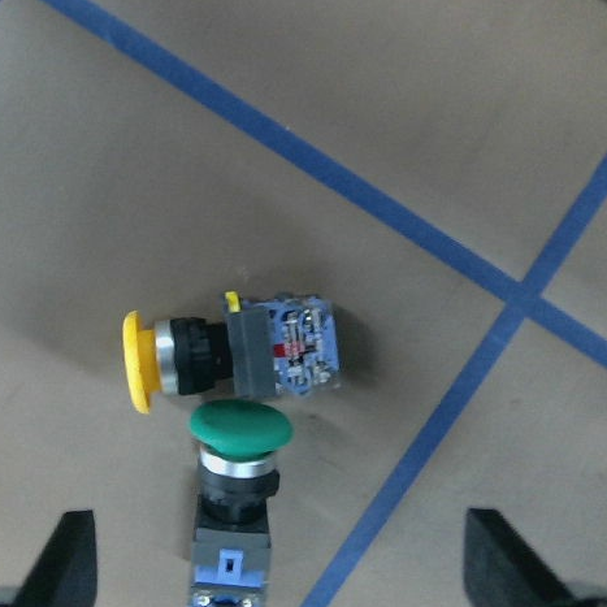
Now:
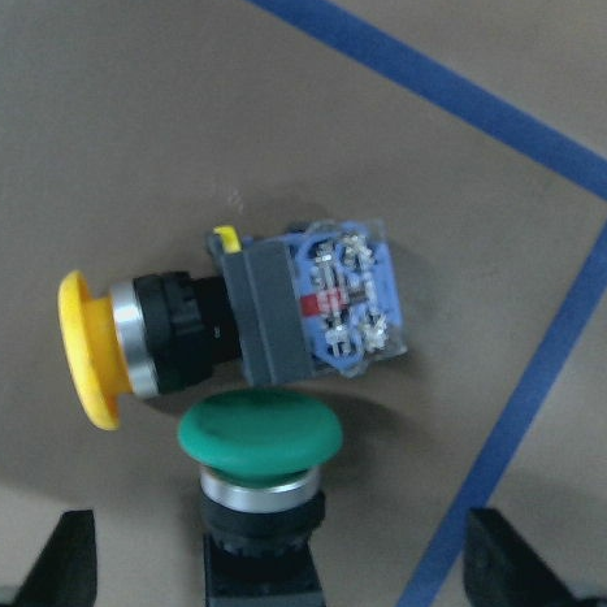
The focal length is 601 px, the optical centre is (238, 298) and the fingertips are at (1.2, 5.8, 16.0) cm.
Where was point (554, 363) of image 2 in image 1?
[455, 408]
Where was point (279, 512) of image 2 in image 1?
[246, 478]
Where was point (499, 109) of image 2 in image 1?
[429, 231]
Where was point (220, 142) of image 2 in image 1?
[236, 234]
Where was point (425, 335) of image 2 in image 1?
[361, 378]
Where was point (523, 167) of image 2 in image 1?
[442, 270]
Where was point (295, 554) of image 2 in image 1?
[255, 508]
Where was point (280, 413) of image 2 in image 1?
[254, 416]
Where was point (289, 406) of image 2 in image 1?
[260, 412]
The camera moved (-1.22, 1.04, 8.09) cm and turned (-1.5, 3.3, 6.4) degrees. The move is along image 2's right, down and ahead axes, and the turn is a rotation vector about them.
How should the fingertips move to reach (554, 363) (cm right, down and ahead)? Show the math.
Match in image 1: (455, 408)
Lens distortion: small
Corrected for the turn = (455, 408) rotated by (1.5, -3.3, -6.4) degrees = (426, 368)
Parallax in x = 426 - 554 = -128 px
Pixels from centre = 426 - 238 = 188 px
Depth = (focal length · move right - pixels from centre · move ahead) / parallax = (601 · (-1.22) - 188 · 8.09) / (-128) = (-733.22 - 1520.92) / (-128) = -2254.14 / (-128) = 17.6 cm
Right of the camera = (x - centre x) · depth / focal length = (554 - 238) · 17.6 / 601 = 9.3 cm
Down from the camera = (y - centre y) · depth / focal length = (363 - 298) · 17.6 / 601 = 1.9 cm
Offset = (right, down, depth) - fingertips = (9.3, 1.9, 17.6) - (1.2, 5.8, 16.0) = (8.1, -3.9, 1.6) cm
Would closing now pinch that exact spot? no
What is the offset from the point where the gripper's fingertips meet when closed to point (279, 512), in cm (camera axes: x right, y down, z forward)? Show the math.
Match in image 1: (246, 478)
Lens distortion: small
Corrected for the turn = (246, 478) rotated by (1.5, -3.3, -6.4) degrees = (231, 461)
Parallax in y = 461 - 512 = -51 px
Pixels from centre = 461 - 298 = 163 px
Depth = (focal length · move down - pixels from centre · move ahead) / parallax = (601 · 1.04 - 163 · 8.09) / (-51) = (625.04 - 1318.67) / (-51) = -693.63 / (-51) = 13.6 cm
Right of the camera = (x - centre x) · depth / focal length = (279 - 238) · 13.6 / 601 = 0.9 cm
Down from the camera = (y - centre y) · depth / focal length = (512 - 298) · 13.6 / 601 = 4.8 cm
Offset = (right, down, depth) - fingertips = (0.9, 4.8, 13.6) - (1.2, 5.8, 16.0) = (-0.3, -1.0, -2.4) cm
Would closing now pinch that exact spot? maybe
